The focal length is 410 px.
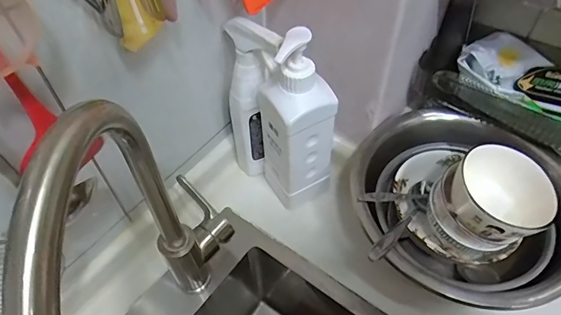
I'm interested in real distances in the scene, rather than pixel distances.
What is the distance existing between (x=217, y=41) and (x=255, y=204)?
0.830ft

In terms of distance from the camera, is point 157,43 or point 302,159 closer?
point 157,43

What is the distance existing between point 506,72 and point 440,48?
9.7cm

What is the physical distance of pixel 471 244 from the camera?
0.503m

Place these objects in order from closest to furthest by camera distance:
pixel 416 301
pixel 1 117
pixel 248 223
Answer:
pixel 1 117 < pixel 416 301 < pixel 248 223

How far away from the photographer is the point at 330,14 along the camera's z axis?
51.6cm

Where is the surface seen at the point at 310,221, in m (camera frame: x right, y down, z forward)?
(0.046, 0.096, 0.622)

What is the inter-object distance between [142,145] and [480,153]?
40.4 cm

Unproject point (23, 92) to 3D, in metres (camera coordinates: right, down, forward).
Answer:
(-0.208, -0.053, 0.335)

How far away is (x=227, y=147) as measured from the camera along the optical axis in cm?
66.5

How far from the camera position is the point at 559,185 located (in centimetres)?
54.6

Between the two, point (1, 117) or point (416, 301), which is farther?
point (416, 301)

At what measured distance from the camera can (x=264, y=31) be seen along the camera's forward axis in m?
0.474

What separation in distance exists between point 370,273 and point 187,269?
0.246 meters

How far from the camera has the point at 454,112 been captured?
2.049 feet

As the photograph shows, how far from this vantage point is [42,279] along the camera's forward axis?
19.0cm

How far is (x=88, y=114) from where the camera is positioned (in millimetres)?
244

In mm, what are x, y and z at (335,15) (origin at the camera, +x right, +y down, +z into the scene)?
(68, -176, 511)

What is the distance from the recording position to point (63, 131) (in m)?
0.225

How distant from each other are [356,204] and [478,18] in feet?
1.101

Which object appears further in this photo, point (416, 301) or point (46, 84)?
point (416, 301)

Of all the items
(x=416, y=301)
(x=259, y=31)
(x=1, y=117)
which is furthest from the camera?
(x=416, y=301)

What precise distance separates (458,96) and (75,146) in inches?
20.59
